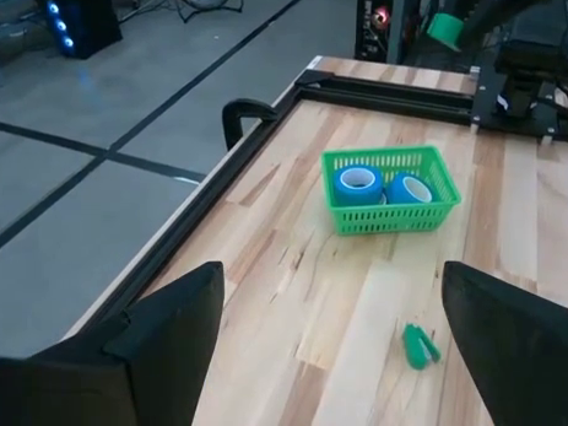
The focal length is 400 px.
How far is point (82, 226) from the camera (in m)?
1.76
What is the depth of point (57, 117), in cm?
248.8
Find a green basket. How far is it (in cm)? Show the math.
Location: (372, 219)
Endpoints: (327, 193), (456, 186)
Apparent size = √((456 - 327)² + (193 - 186)²) = 129 px
True size ≈ 15.2 cm
Distance = focal length × true size / apparent size = 400 × 15.2 / 129 = 47.1 cm
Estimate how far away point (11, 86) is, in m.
2.85
